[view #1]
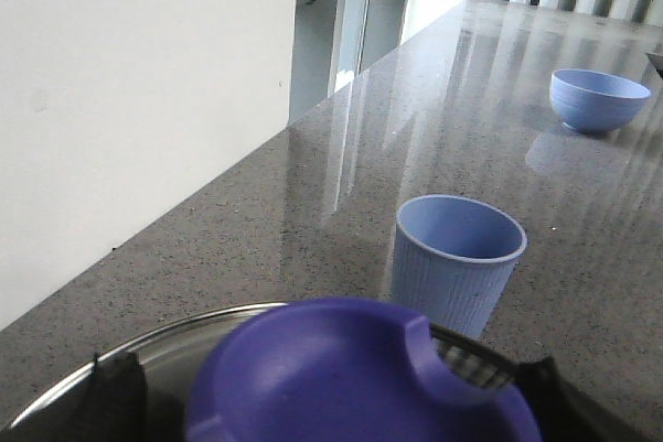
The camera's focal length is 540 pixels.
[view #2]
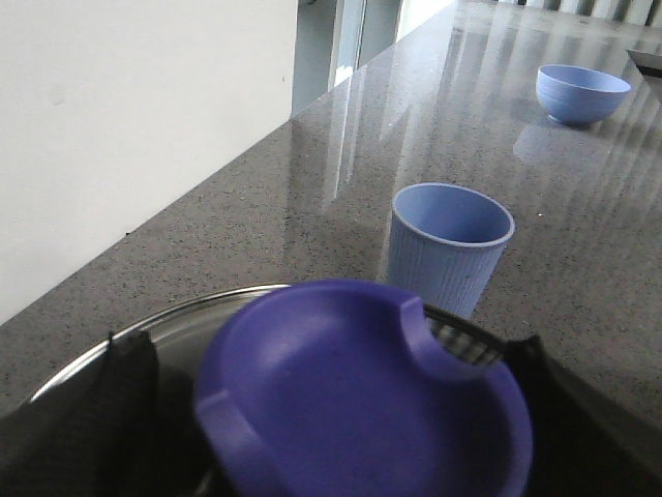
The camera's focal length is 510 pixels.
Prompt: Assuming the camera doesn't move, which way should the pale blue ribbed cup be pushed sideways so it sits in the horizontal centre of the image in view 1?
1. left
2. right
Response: 1. left

